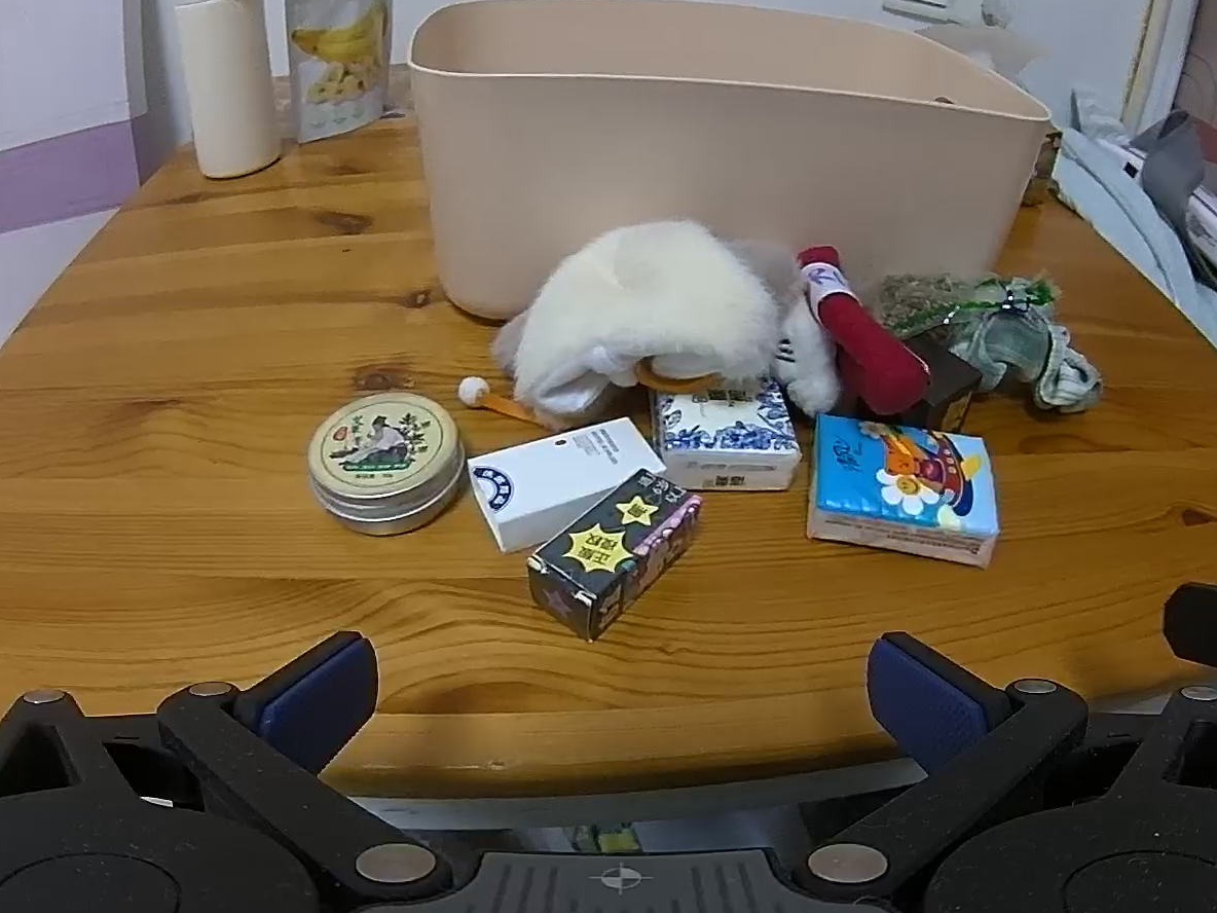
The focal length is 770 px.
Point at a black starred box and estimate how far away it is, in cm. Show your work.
Location: (612, 555)
Edge pixels: (549, 611), (677, 486)
Size in the image = sqrt((677 - 549)**2 + (611 - 486)**2) = 179 px
True size ~ 5.5 cm
Depth = focal length * true size / size in the image = 770 * 5.5 / 179 = 23.7 cm
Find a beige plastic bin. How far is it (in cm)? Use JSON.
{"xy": [572, 119], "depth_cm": 26.4}
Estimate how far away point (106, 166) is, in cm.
61.7
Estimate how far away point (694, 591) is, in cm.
24.0
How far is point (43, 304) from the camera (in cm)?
35.7
